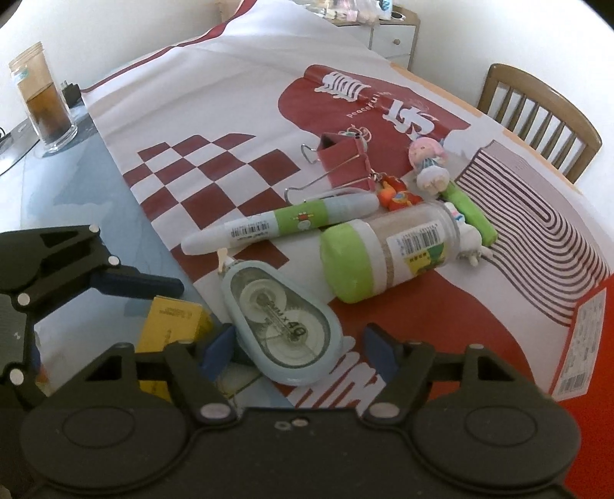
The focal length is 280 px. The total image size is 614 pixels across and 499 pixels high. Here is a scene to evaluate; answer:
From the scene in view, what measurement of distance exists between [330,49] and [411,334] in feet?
1.736

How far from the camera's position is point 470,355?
2.99 inches

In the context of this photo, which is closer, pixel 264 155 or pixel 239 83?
pixel 264 155

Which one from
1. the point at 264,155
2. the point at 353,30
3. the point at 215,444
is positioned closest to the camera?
the point at 215,444

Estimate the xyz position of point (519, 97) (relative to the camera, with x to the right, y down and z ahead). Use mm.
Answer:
(737, -556, 624)

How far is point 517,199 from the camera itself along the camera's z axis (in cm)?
22.6

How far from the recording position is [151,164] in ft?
0.824

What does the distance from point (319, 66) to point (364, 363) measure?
0.385 meters

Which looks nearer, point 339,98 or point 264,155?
point 264,155

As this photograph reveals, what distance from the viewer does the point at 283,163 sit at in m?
0.240

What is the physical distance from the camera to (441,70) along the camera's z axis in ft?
2.655

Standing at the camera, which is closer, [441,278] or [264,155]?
[441,278]

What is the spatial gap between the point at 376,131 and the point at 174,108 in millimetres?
260

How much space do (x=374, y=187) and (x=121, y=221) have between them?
0.216 metres

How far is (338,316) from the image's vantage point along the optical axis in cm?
17.1

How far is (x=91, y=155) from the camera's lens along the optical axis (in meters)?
0.273

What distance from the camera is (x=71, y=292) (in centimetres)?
11.5

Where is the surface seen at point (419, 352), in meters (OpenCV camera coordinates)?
(0.039, 0.029, 0.085)

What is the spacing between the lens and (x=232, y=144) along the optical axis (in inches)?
10.12

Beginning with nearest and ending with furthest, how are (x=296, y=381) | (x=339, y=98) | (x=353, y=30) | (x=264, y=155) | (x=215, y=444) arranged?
(x=215, y=444), (x=296, y=381), (x=264, y=155), (x=339, y=98), (x=353, y=30)

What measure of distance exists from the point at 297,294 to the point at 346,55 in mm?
484

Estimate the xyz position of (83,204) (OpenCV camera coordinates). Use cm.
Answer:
(-22.6, -6.1, 22.9)
